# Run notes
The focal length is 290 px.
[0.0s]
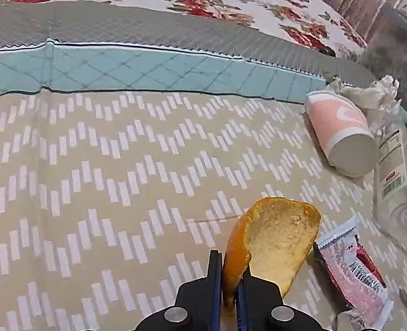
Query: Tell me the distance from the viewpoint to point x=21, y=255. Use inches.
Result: 4.6 inches
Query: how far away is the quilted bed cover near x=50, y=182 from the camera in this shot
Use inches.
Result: 5.9 inches
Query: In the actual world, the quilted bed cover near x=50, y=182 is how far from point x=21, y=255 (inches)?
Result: 1.9 inches
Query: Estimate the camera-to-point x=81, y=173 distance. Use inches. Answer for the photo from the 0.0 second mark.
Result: 6.3 inches
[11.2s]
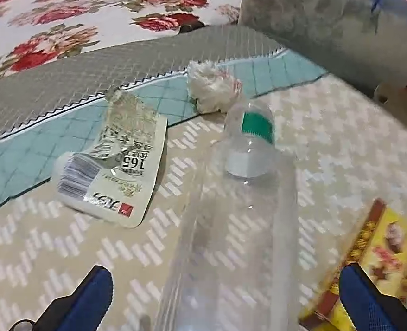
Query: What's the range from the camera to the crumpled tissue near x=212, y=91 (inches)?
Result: 10.1 inches
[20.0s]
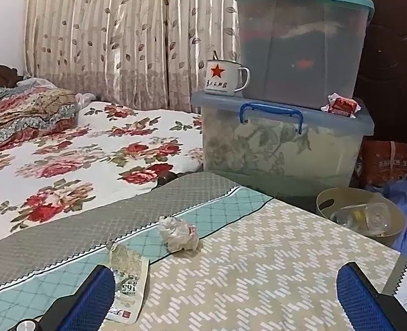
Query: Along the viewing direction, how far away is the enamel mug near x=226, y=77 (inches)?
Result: 27.5 inches
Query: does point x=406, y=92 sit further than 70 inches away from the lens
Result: Nope
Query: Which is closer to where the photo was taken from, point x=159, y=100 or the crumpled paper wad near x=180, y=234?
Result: The crumpled paper wad near x=180, y=234
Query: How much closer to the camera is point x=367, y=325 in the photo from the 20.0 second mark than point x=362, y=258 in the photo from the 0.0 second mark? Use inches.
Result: 4.3 inches
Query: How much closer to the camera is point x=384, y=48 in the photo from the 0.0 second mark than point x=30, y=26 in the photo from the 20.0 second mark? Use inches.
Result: 49.2 inches
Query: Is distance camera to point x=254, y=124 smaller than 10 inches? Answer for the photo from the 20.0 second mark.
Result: Nope
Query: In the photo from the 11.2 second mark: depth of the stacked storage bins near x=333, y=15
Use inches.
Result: 18.0 inches
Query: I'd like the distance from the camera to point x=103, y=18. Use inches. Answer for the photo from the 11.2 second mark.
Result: 25.1 inches
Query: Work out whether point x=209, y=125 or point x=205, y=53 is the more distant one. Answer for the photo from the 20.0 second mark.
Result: Point x=205, y=53
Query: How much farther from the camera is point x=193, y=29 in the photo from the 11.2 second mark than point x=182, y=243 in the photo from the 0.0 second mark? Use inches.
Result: 15.8 inches
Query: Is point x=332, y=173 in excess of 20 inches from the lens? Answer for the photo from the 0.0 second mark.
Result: Nope
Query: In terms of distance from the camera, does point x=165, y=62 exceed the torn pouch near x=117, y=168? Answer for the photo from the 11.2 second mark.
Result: Yep
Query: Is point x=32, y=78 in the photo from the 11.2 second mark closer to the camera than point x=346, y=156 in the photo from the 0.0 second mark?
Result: Nope
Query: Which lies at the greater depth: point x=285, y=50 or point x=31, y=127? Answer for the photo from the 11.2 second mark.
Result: Point x=285, y=50
